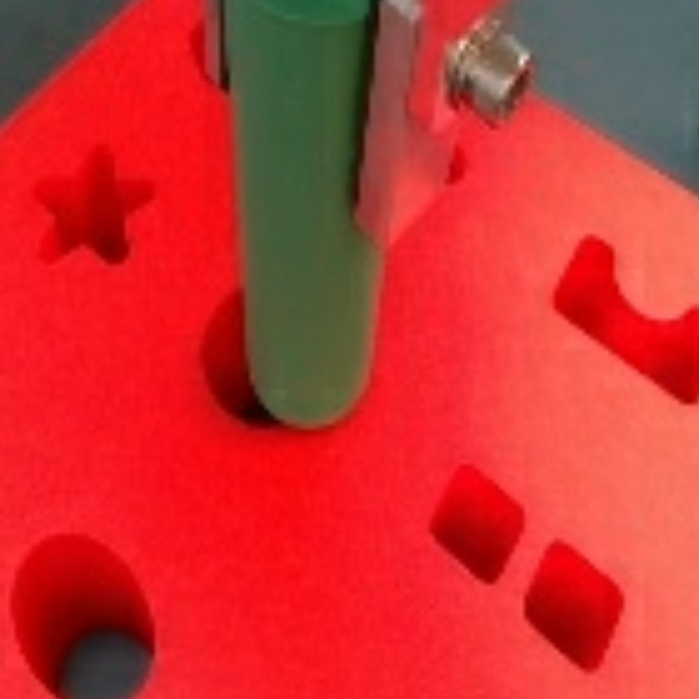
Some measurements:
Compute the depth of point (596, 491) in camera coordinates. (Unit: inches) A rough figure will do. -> 8 inches
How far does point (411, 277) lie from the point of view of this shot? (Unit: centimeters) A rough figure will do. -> 22 centimeters
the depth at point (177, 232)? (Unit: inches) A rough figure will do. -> 9 inches
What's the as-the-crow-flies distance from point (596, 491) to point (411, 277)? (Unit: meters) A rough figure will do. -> 0.06 meters
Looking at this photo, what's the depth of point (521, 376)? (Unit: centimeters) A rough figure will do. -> 21 centimeters
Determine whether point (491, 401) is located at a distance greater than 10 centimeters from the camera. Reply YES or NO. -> YES
